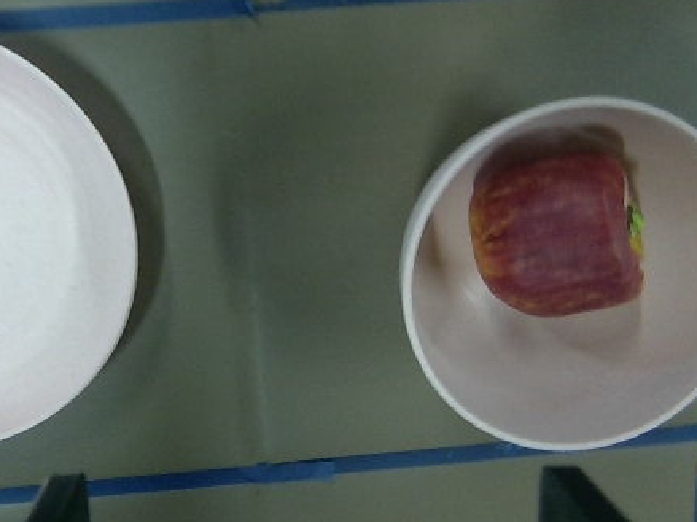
<question>Do we move right or left to line up with the bowl at column 576, row 381?</question>
<answer>Right.</answer>
<question>How far forward along the approach axis does the bowl at column 576, row 381 sit relative to the gripper's fingertips?</question>
<answer>0.190 m.</answer>
